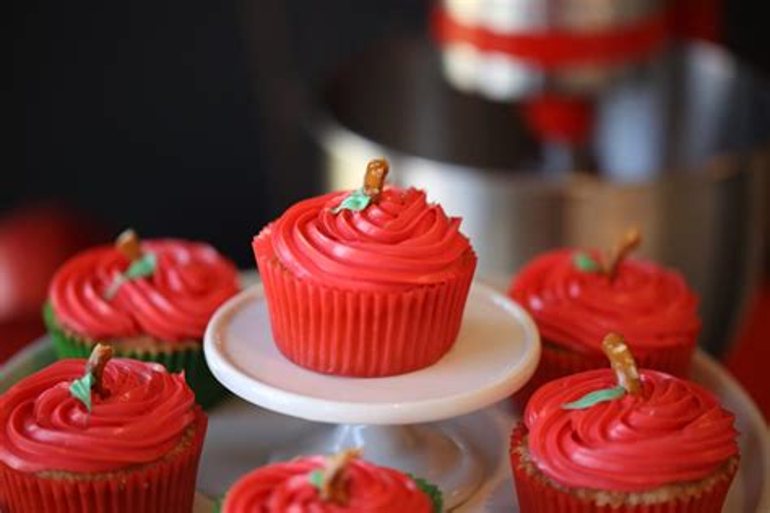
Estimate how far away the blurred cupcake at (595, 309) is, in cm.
71.5
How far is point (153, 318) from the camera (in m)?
0.72
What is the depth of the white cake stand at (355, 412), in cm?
65.0
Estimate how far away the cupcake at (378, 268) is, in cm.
63.8
